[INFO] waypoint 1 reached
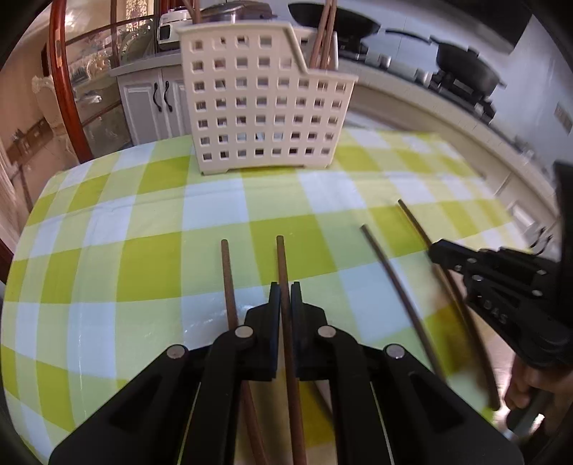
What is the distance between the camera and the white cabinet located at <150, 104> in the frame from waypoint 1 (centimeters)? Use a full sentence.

The distance from the camera to the white cabinet located at <150, 104> in the frame from waypoint 1 is 66.2 centimetres.

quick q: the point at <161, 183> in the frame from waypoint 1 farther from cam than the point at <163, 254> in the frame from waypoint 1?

Yes

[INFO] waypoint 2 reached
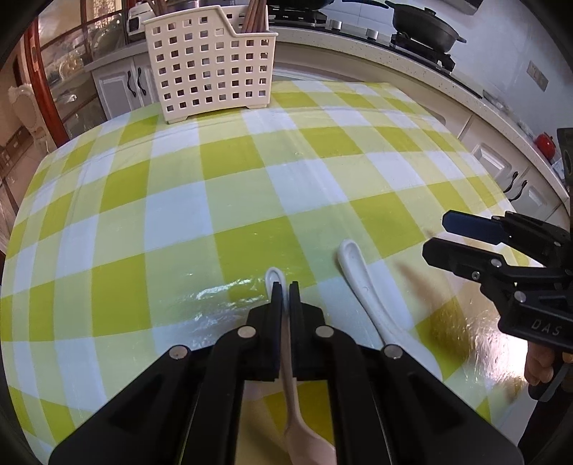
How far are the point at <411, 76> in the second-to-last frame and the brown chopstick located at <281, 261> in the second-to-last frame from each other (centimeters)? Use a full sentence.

The vector from the point at <411, 76> in the second-to-last frame to the brown chopstick located at <281, 261> in the second-to-last frame has a length of 58.4 centimetres.

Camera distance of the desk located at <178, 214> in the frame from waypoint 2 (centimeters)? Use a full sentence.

The camera sees the desk located at <178, 214> in the frame from waypoint 2 at a depth of 16.1 centimetres.

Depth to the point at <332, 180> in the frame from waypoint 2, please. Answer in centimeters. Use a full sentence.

The point at <332, 180> in the frame from waypoint 2 lies at roughly 19.4 centimetres from the camera.

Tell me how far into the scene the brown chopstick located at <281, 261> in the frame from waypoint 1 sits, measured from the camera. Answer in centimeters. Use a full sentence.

Seen from the camera, the brown chopstick located at <281, 261> in the frame from waypoint 1 lies at a depth of 15.7 centimetres.

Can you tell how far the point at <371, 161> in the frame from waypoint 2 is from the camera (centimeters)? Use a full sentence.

By my estimate, the point at <371, 161> in the frame from waypoint 2 is 21.8 centimetres from the camera.

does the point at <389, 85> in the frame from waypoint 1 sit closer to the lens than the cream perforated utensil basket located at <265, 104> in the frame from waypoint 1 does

No

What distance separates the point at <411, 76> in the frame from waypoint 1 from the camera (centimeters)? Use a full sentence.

The depth of the point at <411, 76> in the frame from waypoint 1 is 38.7 centimetres.

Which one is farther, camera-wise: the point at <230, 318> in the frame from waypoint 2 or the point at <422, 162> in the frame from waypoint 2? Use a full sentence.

Looking at the point at <230, 318> in the frame from waypoint 2 and the point at <422, 162> in the frame from waypoint 2, the one further back is the point at <422, 162> in the frame from waypoint 2.

